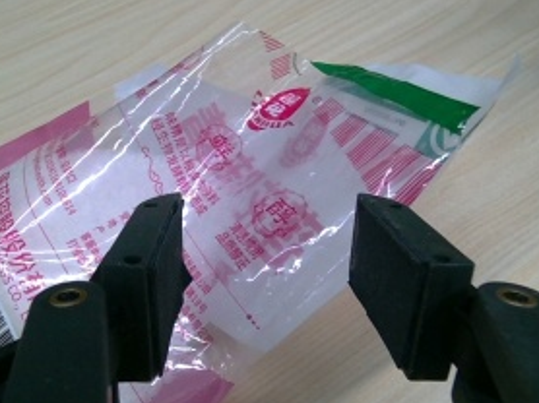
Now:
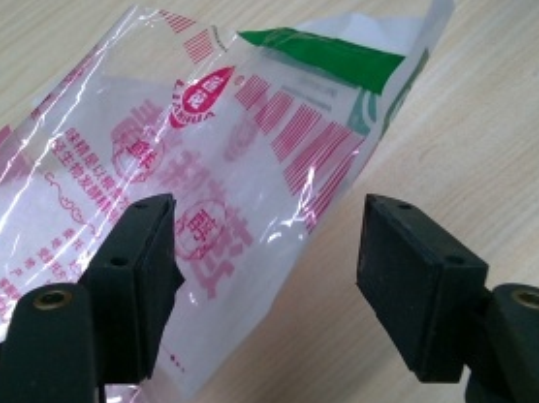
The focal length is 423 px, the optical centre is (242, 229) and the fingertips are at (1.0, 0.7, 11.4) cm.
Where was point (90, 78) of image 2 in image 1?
[193, 73]
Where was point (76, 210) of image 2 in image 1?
[160, 183]
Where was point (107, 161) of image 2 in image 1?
[192, 147]
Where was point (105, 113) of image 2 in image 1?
[195, 105]
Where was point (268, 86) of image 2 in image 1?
[344, 108]
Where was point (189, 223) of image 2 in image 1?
[267, 208]
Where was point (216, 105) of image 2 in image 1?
[294, 117]
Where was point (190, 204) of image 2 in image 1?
[267, 193]
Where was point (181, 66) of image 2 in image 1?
[263, 80]
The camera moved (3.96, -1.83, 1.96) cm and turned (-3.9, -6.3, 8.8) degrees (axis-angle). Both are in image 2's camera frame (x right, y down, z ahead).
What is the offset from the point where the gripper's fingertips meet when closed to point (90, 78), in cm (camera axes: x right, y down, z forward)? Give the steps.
Match in image 1: (193, 73)
Lens distortion: small
Corrected for the turn = (193, 73) rotated by (3.9, 6.3, -8.8) degrees = (213, 47)
Shift in x = 213 - 90 = 123 px
Pixels from centre = 213 - 242 = -29 px
Depth = (focal length * move right - pixels from centre * move ahead) / shift = (423 * 3.96 - (-29) * 1.96) / 123 = (1675.08 - (-56.84)) / 123 = 1731.92 / 123 = 14.1 cm
Right of the camera = (x - centre x) * depth / focal length = (90 - 242) * 14.1 / 423 = -5.1 cm
Down from the camera = (y - centre y) * depth / focal length = (78 - 229) * 14.1 / 423 = -5.0 cm
Offset = (right, down, depth) - fingertips = (-5.1, -5.0, 14.1) - (1.0, 0.7, 11.4) = (-6.1, -5.7, 2.7) cm
Between the fingers? no
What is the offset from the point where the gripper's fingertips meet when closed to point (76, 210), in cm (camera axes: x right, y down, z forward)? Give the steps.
Match in image 1: (160, 183)
Lens distortion: small
Corrected for the turn = (160, 183) rotated by (3.9, 6.3, -8.8) degrees = (199, 164)
Shift in x = 199 - 76 = 123 px
Pixels from centre = 199 - 242 = -43 px
Depth = (focal length * move right - pixels from centre * move ahead) / shift = (423 * 3.96 - (-43) * 1.96) / 123 = (1675.08 - (-84.28)) / 123 = 1759.36 / 123 = 14.3 cm
Right of the camera = (x - centre x) * depth / focal length = (76 - 242) * 14.3 / 423 = -5.6 cm
Down from the camera = (y - centre y) * depth / focal length = (210 - 229) * 14.3 / 423 = -0.6 cm
Offset = (right, down, depth) - fingertips = (-5.6, -0.6, 14.3) - (1.0, 0.7, 11.4) = (-6.6, -1.3, 2.9) cm
Between the fingers? no
